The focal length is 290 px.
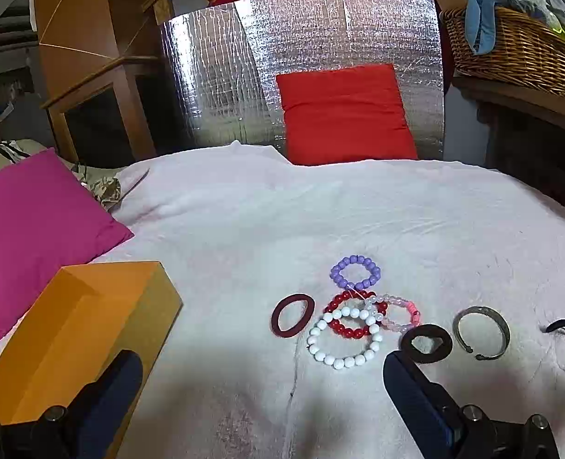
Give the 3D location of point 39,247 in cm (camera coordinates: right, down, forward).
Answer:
(-44.4, 1.3, 38.2)

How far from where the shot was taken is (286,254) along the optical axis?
370mm

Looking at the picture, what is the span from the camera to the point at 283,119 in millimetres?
1001

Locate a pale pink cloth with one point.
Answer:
(307, 212)

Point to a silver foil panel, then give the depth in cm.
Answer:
(261, 69), 90.6 cm

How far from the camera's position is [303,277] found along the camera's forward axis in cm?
32.8

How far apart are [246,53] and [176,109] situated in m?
0.35

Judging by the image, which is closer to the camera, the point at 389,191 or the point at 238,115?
the point at 389,191

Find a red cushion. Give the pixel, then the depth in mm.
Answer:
[347,113], 814 mm

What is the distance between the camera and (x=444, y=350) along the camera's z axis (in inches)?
8.16

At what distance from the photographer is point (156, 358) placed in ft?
0.80

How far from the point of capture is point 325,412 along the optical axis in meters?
0.18

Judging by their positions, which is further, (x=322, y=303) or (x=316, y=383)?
(x=322, y=303)

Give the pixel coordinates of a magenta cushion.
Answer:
[15,230]

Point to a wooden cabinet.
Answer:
(85,46)

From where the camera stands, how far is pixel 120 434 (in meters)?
0.17

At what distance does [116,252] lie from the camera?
476 mm

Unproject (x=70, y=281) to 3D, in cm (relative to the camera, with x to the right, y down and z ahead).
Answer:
(-30.6, 6.4, 32.3)

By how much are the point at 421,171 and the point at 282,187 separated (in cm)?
33.1

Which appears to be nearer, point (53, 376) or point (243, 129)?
point (53, 376)

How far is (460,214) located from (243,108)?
2.758 ft

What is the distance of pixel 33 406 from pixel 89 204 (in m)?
0.43
